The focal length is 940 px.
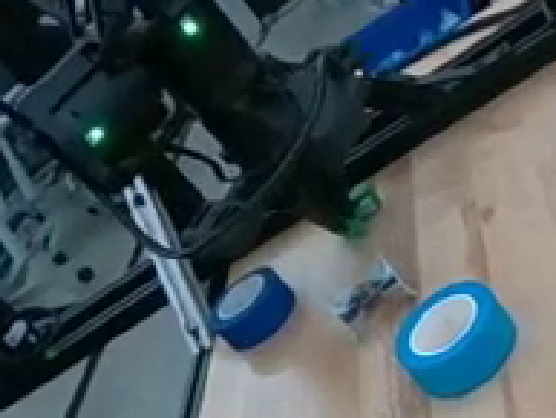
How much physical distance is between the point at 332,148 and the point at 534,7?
0.257 metres

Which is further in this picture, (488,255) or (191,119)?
(191,119)

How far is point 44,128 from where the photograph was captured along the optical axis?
570 millimetres

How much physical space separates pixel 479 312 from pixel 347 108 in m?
0.185

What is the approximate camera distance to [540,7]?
2.423 ft

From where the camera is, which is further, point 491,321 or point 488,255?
point 488,255

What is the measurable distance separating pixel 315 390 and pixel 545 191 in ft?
0.616

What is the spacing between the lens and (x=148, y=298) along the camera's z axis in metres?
0.842

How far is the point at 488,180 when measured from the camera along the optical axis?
0.628 metres

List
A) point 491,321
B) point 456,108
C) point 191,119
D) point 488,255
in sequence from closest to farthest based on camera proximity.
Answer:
1. point 491,321
2. point 488,255
3. point 191,119
4. point 456,108

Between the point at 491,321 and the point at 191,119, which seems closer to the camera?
the point at 491,321

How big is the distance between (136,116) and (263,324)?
17.2 centimetres

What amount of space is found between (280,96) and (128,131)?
98 mm

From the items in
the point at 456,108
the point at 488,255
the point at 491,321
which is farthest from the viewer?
the point at 456,108

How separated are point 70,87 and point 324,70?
15.3 cm

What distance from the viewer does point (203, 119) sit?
61.7 centimetres

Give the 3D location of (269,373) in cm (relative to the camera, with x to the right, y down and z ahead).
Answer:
(-0.5, 11.1, 62.5)

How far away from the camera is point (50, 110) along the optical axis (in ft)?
1.872

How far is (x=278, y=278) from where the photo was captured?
68.0 cm

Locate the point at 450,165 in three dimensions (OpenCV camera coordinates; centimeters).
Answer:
(12.7, -3.1, 68.0)

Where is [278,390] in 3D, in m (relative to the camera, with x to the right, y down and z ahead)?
(0.001, 0.117, 0.596)

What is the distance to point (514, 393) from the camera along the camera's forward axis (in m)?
0.443

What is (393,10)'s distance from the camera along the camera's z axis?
2.527 m
